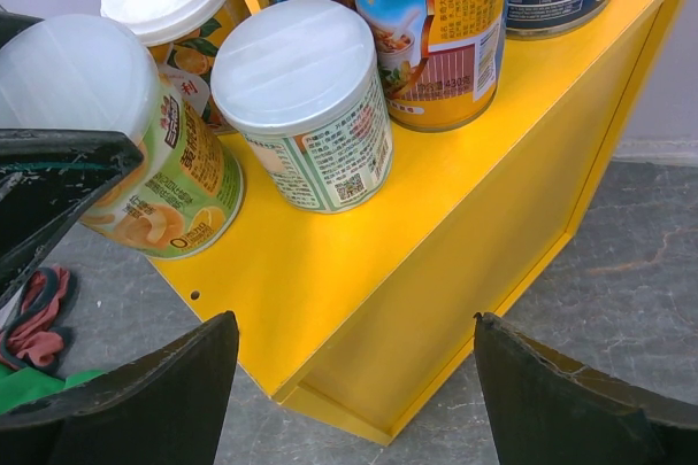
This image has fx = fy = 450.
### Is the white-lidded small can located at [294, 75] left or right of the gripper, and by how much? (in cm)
left 2.3 cm

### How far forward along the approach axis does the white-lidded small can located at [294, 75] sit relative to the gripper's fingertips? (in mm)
~86 mm

